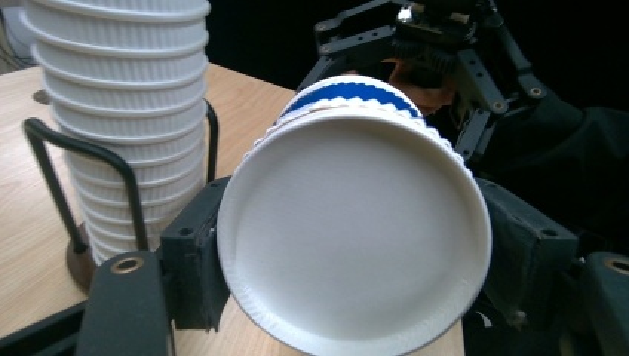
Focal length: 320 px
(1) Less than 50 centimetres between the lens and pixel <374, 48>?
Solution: Yep.
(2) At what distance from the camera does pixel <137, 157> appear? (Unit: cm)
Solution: Around 16.8 centimetres.
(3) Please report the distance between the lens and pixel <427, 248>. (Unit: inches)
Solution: Around 3.0 inches.
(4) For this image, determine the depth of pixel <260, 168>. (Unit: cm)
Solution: Around 7.1 centimetres.
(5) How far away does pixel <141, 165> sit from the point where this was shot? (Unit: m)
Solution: Around 0.170 metres.
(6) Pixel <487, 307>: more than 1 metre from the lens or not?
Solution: Nope.
